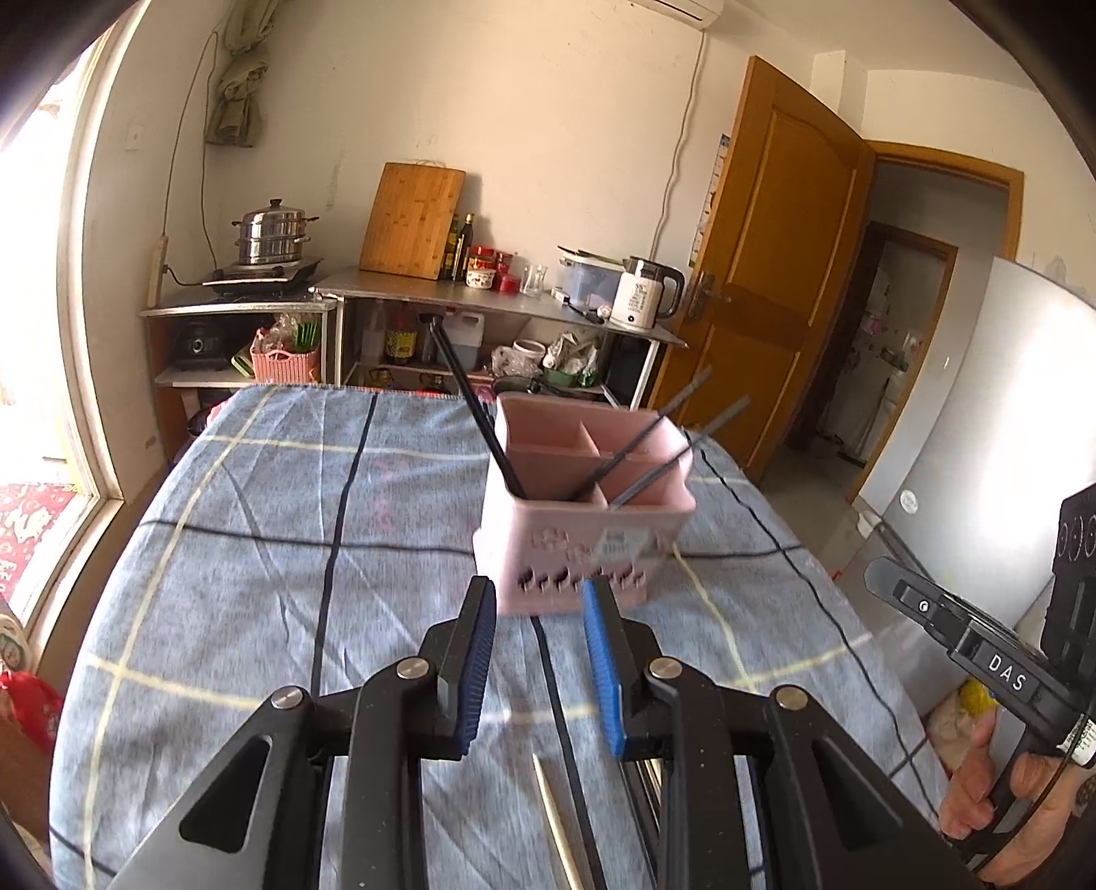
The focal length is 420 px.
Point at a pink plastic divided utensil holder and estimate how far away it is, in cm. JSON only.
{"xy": [538, 545], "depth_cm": 28.6}
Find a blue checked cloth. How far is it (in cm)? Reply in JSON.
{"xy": [207, 613], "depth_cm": 22.9}
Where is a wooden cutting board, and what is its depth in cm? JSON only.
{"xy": [416, 196], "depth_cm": 121.9}
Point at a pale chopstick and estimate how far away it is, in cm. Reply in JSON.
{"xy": [542, 780], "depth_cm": 21.0}
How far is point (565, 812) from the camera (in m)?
0.194
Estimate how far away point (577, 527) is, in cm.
28.3
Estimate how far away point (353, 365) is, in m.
1.374
